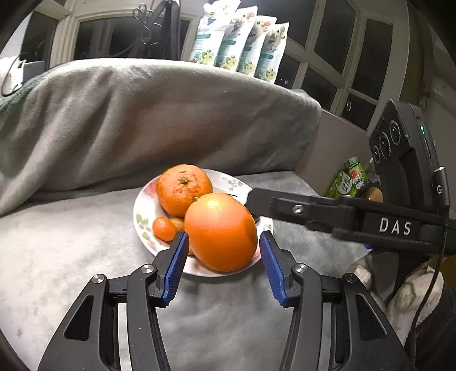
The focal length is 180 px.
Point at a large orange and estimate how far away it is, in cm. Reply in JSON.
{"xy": [221, 228], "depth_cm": 13.5}
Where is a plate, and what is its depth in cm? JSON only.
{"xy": [148, 209], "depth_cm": 20.7}
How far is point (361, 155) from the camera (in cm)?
64.2
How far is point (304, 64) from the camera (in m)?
1.023
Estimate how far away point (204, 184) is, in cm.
21.7
